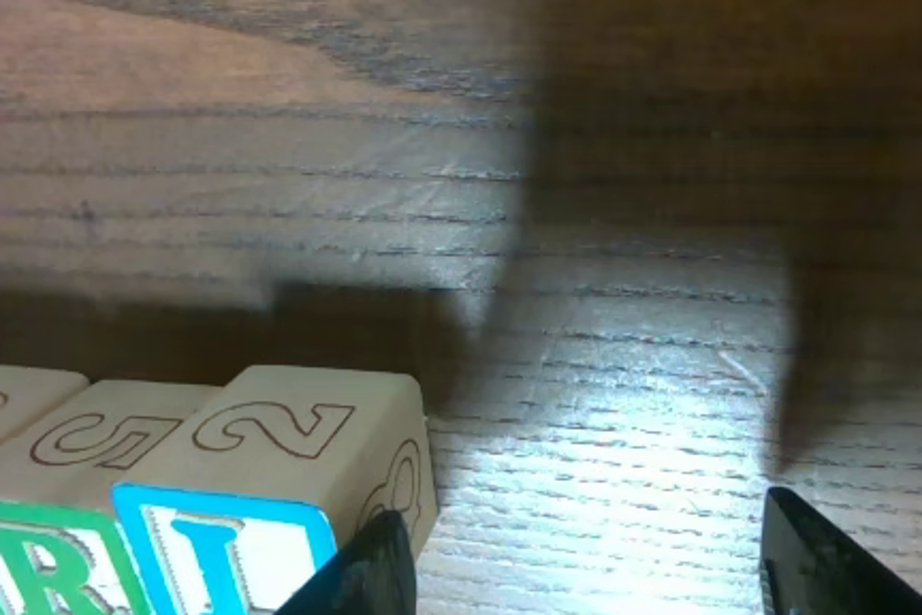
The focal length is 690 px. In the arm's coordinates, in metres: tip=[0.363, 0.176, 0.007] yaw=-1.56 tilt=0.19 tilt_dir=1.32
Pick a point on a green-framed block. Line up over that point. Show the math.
Green-framed block: pixel (45, 558)
Spot straight below the gripper: (585, 486)
Offset right in the image ≈ -0.069 m
Offset up in the image ≈ 0.002 m
Image right, in the arm's axes = (cos(yaw), sin(yaw)) = (cos(-1.56), sin(-1.56)) = (0.011, -1.000)
Image up, in the arm's axes = (-sin(yaw), cos(yaw)) = (1.000, 0.011)
Move = offset right × image right + offset up × image up = -0.069 × (0.011, -1.000) + 0.002 × (1.000, 0.011) = (0.001, 0.069) m
New position = tip + move = (0.363, 0.176) + (0.001, 0.069) = (0.364, 0.245) m
Length of the move = √(0.001² + 0.069²) = 0.069 m
Lined up before moving (within 0.02 m)? 0.069 ≥ 0.02, so no
